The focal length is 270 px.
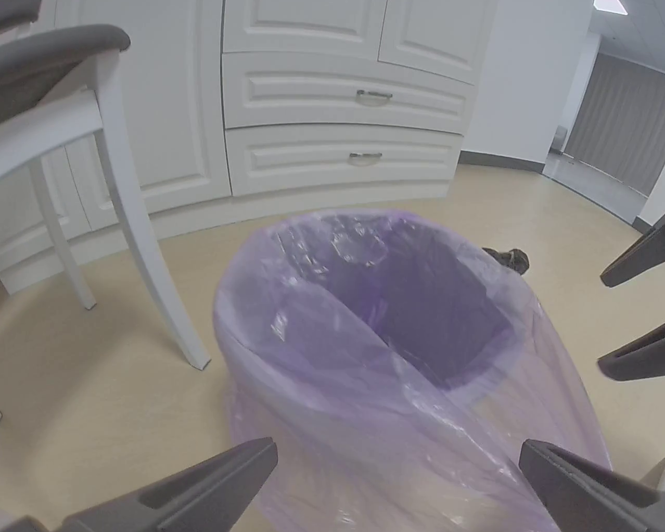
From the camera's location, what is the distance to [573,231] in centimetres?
92.7

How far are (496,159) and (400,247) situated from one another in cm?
198.0

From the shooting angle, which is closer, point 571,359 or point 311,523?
point 311,523

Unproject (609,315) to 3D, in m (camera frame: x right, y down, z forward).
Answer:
(0.741, 0.105, 0.479)

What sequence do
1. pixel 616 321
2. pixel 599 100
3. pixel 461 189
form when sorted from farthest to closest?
pixel 599 100
pixel 461 189
pixel 616 321

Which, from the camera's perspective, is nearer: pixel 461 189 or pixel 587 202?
pixel 461 189

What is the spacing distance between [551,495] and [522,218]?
3.931 ft

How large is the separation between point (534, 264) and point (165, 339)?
94.4 cm

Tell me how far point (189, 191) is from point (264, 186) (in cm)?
20.1

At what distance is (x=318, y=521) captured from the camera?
215 millimetres

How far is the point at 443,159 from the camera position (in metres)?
0.923

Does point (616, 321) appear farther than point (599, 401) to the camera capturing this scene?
Yes

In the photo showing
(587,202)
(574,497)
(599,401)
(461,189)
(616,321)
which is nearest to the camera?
(574,497)

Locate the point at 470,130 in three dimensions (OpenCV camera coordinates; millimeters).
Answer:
(833, -903, 1515)

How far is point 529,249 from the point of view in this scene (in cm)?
73.9

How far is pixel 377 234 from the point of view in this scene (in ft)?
0.893

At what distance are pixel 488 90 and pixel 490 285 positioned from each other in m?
1.827

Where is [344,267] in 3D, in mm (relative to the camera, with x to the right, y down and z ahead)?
(12, 1, 277)

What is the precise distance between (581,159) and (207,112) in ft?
24.367

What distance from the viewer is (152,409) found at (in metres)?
0.341

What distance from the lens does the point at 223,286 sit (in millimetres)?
190

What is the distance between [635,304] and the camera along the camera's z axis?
516mm

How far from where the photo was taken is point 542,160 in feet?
6.148
